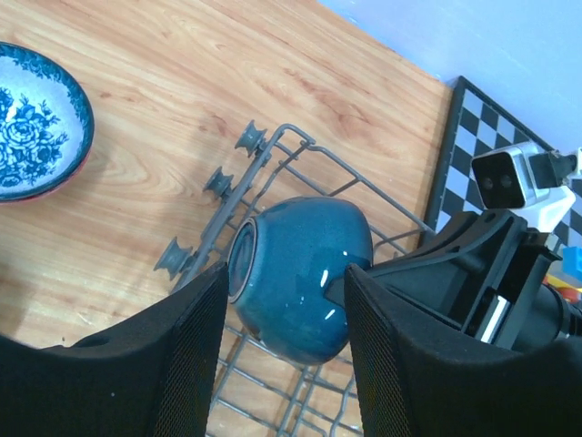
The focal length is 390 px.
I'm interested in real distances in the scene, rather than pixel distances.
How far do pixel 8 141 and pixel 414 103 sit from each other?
48.2 centimetres

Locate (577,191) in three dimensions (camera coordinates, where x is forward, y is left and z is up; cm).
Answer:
(64.9, -47.4, 4.4)

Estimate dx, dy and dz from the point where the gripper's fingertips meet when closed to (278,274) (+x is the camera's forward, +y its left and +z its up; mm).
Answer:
(86, 5, -14)

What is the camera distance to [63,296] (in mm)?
314

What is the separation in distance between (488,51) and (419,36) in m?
0.10

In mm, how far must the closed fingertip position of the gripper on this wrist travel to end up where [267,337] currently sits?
109

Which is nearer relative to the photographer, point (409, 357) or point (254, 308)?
point (409, 357)

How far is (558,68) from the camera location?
53.4cm

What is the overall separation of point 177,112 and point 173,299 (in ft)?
1.09

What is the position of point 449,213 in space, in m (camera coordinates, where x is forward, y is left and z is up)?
(0.504, -0.203, 0.006)

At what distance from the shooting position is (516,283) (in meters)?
0.23

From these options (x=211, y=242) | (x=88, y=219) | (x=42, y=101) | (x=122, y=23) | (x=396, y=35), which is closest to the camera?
(x=211, y=242)

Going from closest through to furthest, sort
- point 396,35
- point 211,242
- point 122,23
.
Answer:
point 211,242 → point 122,23 → point 396,35

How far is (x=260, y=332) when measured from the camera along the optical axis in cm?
24.6

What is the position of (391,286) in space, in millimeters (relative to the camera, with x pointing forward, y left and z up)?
(234, -59, -40)

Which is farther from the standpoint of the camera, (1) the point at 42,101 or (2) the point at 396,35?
(2) the point at 396,35

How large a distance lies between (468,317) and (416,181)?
318mm

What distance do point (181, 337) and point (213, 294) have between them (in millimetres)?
33

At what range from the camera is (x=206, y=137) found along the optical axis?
40.7cm

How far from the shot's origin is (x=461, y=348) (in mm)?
71

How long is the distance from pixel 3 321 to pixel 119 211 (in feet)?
0.40

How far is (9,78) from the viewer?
29.5 cm

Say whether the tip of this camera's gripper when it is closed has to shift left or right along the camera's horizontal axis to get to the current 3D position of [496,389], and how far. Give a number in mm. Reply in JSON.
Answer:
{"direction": "right", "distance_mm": 27}

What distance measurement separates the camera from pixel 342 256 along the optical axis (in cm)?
23.6

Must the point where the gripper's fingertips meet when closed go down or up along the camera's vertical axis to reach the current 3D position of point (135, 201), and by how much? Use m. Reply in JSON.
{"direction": "up", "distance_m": 0.035}

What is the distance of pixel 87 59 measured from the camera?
0.37 metres

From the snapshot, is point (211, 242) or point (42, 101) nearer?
point (211, 242)
